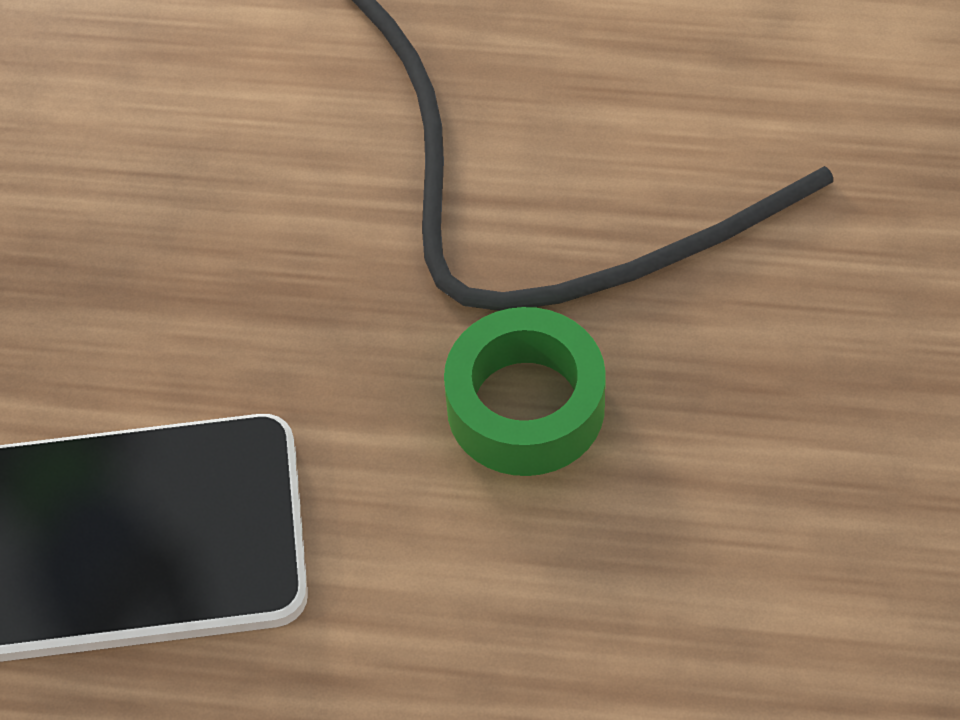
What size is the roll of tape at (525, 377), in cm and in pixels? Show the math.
Real size ~ 5.2 cm
Opposite edges: (525, 307), (525, 475)
Size in the image = 475 - 307 = 168 px
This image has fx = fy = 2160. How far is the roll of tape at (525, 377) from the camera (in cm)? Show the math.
Depth = focal length * real size / size in the image = 2160 * 5.2 / 168 = 66.9 cm
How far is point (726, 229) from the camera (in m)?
0.694
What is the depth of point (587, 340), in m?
0.658
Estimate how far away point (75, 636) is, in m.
0.624
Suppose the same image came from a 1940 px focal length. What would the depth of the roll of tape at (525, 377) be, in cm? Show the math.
Depth = focal length * real size / size in the image = 1940 * 5.2 / 168 = 60.0 cm
